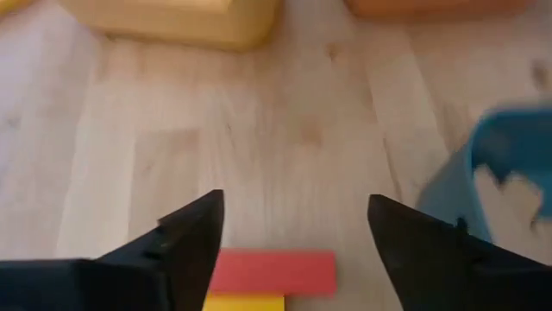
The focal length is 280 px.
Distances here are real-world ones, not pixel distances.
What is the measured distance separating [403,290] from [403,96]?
0.182 meters

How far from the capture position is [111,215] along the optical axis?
0.636 ft

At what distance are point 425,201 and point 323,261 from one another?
8.0 cm

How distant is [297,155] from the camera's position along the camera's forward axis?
0.210 m

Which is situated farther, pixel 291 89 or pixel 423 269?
pixel 291 89

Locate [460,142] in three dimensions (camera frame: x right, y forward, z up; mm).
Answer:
(141, 214, 12)

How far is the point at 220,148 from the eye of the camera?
213 millimetres

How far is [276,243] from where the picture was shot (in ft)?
0.613

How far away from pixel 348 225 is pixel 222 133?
116 mm

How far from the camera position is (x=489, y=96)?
0.228m

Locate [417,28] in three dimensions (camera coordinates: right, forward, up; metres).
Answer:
(0.128, 0.254, 0.118)

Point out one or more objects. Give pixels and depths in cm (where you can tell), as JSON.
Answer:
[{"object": "yellow block", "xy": [246, 303]}, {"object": "red block", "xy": [274, 272], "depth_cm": 16.7}]

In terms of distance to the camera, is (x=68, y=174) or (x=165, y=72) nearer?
(x=68, y=174)

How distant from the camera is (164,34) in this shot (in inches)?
8.82

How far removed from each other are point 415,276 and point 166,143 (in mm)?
189

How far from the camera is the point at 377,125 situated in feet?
0.718

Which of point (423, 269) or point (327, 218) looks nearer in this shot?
point (423, 269)

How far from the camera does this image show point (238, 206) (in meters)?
0.196
